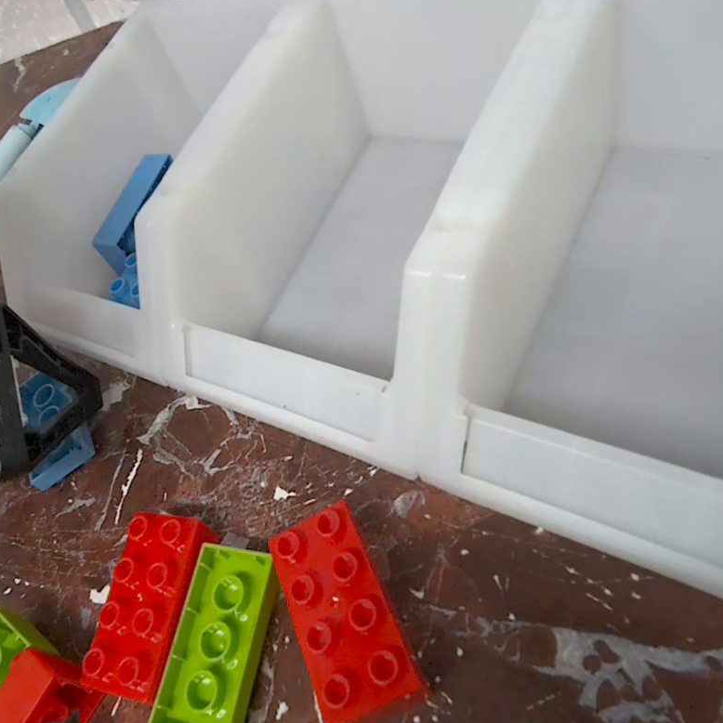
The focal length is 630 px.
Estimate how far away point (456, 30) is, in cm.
26.1
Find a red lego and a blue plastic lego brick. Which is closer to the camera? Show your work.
Red lego: pixel (354, 649), depth ≈ 19.8 cm
Blue plastic lego brick: pixel (112, 242), depth ≈ 33.5 cm
Comparison: 19.8 < 33.5
Answer: red lego
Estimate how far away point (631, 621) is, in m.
0.188
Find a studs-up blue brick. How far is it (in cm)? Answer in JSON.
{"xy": [45, 397], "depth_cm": 30.4}
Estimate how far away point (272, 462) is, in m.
0.267
